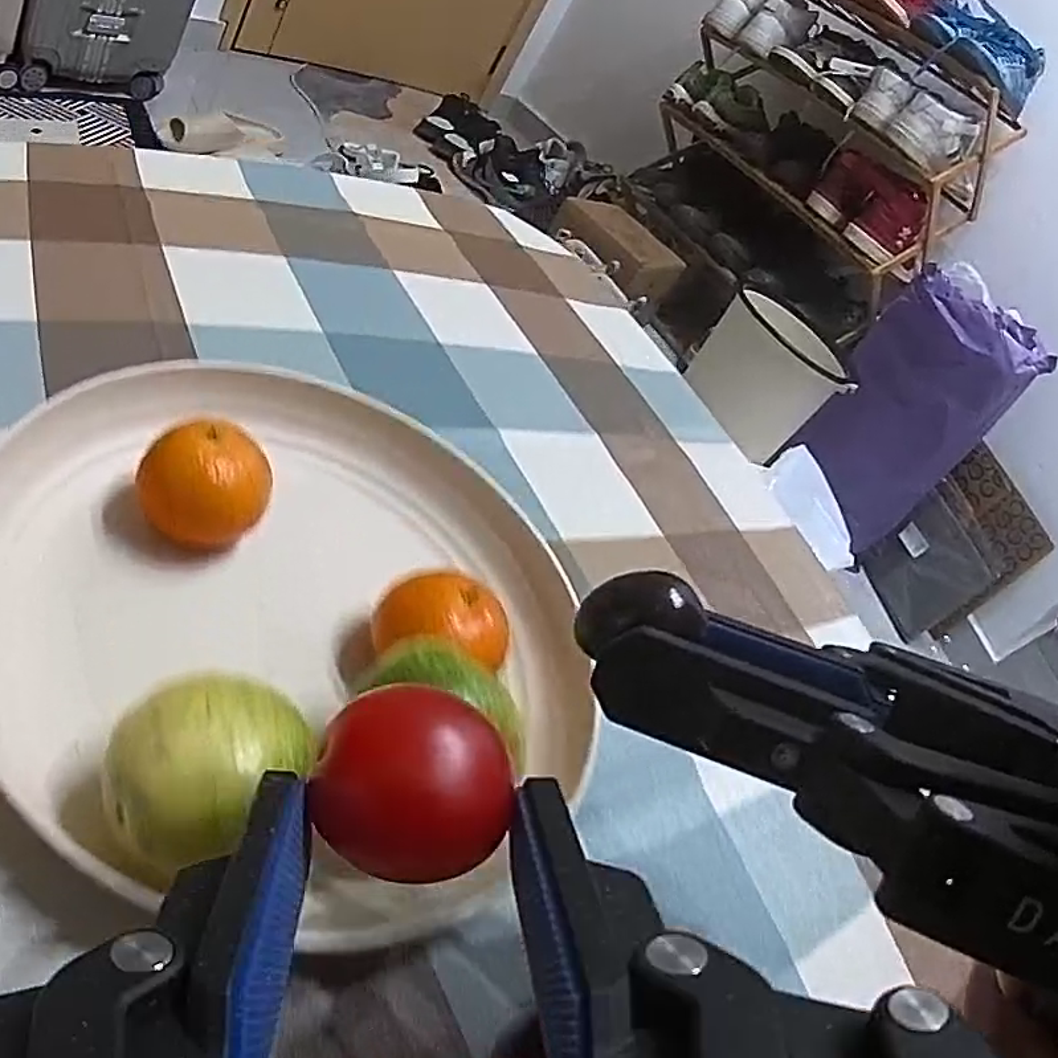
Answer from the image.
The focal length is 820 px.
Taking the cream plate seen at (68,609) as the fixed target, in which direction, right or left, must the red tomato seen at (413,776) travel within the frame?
left

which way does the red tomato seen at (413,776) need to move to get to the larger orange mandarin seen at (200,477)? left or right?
left

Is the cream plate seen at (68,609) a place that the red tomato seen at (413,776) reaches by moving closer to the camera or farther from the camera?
farther

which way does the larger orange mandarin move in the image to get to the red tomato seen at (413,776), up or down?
down

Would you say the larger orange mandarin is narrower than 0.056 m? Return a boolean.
true

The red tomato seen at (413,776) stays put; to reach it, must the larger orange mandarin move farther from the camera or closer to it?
closer

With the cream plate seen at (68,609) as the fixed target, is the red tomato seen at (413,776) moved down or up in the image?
up

